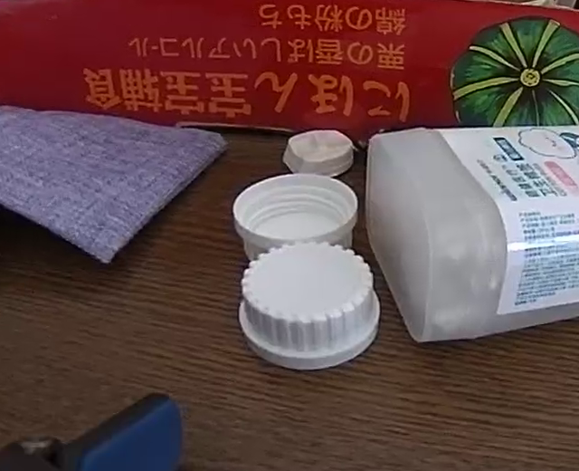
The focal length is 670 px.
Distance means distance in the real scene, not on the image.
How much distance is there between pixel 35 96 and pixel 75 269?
0.425ft

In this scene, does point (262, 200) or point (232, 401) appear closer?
point (232, 401)

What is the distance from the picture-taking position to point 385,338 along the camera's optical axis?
19.1cm

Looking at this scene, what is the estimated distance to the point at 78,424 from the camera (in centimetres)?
17.2

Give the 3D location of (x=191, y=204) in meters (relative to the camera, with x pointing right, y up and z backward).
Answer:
(-0.038, 0.012, -0.261)

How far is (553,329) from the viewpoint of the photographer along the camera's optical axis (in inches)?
7.40

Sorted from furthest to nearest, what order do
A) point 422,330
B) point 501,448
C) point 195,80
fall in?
point 195,80
point 422,330
point 501,448

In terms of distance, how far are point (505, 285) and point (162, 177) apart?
0.475 feet

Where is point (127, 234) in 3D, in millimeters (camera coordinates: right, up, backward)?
(-57, 1, -231)

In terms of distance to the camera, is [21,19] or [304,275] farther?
[21,19]

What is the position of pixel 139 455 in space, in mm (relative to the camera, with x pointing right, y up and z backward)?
(-27, -38, -113)

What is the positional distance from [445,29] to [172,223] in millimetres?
126

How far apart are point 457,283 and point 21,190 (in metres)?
0.157

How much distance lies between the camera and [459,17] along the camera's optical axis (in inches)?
9.36

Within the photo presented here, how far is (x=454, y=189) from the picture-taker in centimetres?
17.4

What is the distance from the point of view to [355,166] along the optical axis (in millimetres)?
275

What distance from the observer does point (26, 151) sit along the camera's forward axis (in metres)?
0.253

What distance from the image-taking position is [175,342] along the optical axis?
196 millimetres

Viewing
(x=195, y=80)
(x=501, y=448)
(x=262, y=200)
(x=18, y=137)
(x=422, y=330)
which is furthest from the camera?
(x=195, y=80)

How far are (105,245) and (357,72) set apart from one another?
0.392 feet

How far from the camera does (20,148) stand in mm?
253

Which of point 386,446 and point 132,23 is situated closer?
point 386,446

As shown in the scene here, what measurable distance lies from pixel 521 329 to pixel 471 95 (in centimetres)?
10.6
